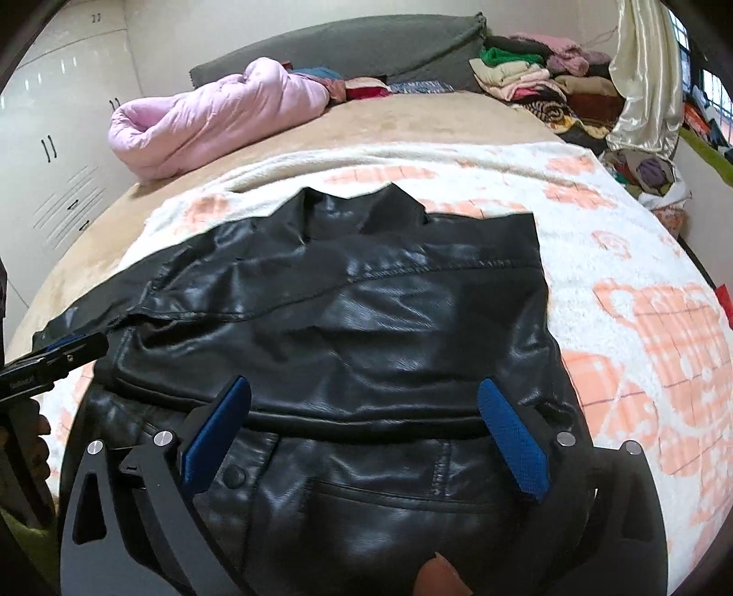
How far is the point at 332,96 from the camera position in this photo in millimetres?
1142

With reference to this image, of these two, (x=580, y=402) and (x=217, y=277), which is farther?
(x=217, y=277)

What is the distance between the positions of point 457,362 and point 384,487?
0.09 m

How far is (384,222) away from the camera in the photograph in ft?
0.91

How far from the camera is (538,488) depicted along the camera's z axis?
53 millimetres

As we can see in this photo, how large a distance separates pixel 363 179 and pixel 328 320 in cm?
31.3

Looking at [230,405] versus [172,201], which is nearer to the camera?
[230,405]

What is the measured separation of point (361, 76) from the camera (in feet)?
4.63

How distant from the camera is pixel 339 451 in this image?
15.4cm

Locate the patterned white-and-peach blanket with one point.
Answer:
(642, 321)

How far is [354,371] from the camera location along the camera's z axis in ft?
0.59

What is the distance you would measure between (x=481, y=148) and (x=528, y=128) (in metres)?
0.37

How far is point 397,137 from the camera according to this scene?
0.62 meters

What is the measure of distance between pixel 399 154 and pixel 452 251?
359mm

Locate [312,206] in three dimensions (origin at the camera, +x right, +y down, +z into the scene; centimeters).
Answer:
(-6.9, -12.5, 35.4)

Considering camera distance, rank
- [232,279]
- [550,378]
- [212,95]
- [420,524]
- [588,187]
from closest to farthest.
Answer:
[420,524] < [550,378] < [232,279] < [588,187] < [212,95]

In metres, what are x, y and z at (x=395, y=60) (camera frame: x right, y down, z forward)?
(0.200, -1.549, 1.316)

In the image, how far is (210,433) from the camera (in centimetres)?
7.4
